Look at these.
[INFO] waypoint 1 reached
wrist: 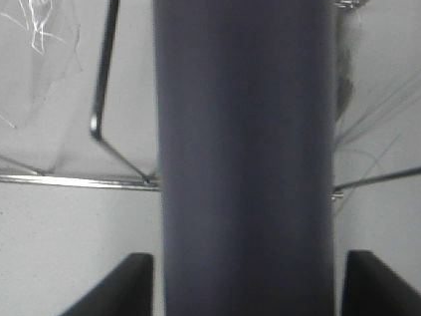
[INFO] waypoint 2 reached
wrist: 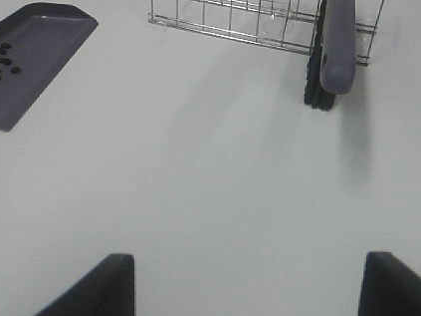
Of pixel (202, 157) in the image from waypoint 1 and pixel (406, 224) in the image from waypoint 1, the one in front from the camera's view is pixel (202, 157) in the image from waypoint 1.
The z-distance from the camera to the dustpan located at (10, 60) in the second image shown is 24 inches.
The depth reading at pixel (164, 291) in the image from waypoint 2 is 16 inches.
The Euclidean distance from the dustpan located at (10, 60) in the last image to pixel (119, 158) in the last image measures 8 inches.
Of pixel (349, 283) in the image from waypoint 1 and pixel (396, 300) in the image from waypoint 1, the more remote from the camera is pixel (349, 283) in the image from waypoint 1.
